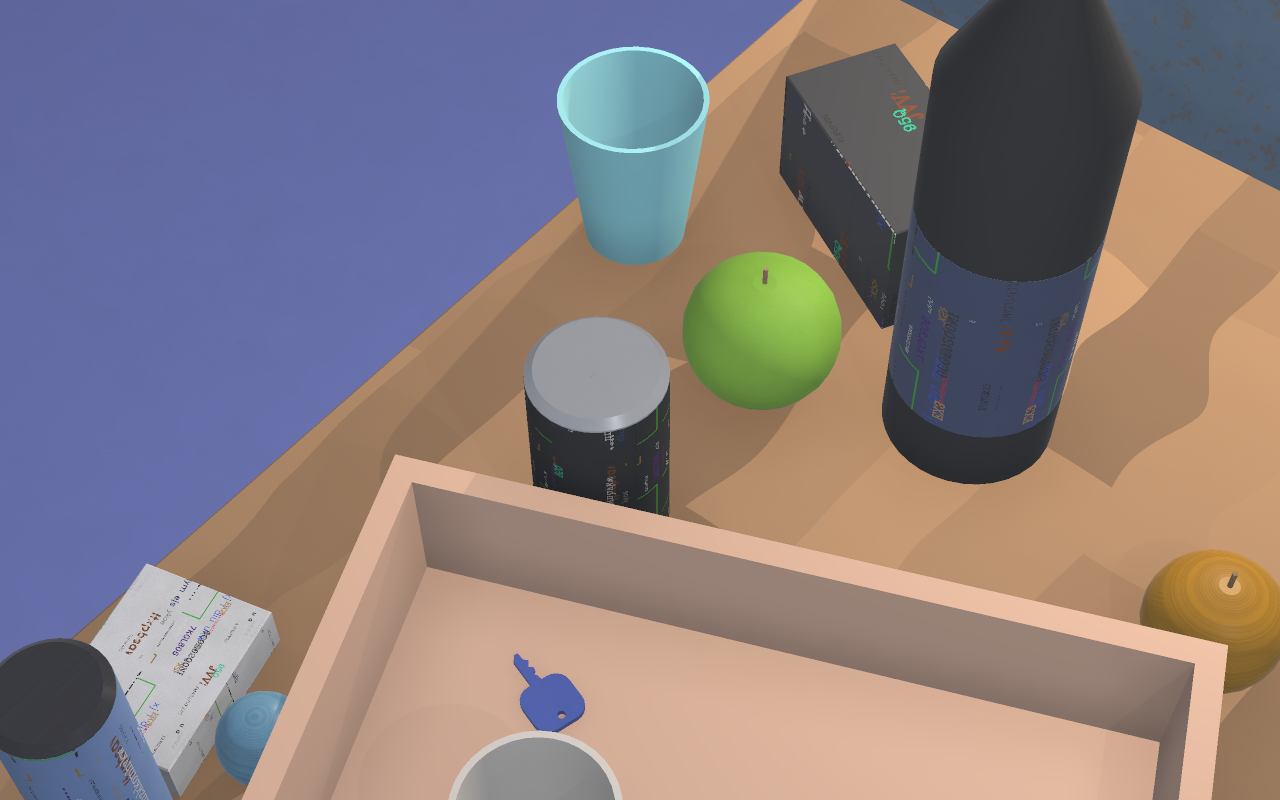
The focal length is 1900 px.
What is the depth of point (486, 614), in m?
0.910
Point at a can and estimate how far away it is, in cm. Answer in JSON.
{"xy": [600, 413], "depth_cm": 83.4}
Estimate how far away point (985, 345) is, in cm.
87.2
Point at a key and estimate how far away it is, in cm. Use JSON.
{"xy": [549, 699], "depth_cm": 87.8}
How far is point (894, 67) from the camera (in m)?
1.034
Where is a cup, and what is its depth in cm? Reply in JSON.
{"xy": [633, 114], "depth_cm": 104.1}
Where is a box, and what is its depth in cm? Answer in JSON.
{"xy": [183, 663], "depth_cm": 86.8}
